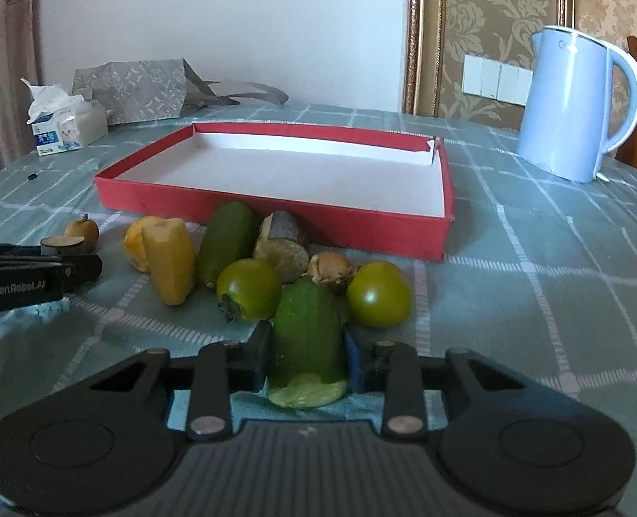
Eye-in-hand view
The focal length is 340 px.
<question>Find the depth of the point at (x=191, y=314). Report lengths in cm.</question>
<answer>Estimated at 18 centimetres.</answer>
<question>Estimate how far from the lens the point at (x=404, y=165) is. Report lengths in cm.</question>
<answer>Its depth is about 36 centimetres.</answer>
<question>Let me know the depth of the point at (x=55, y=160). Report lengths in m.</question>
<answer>Roughly 0.43 metres from the viewpoint.</answer>
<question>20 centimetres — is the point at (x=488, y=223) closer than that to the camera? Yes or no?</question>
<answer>No</answer>
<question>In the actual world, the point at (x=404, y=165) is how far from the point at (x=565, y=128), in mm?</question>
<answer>Straight line: 284 millimetres.</answer>
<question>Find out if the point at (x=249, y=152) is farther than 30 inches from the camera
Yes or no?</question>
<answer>No</answer>
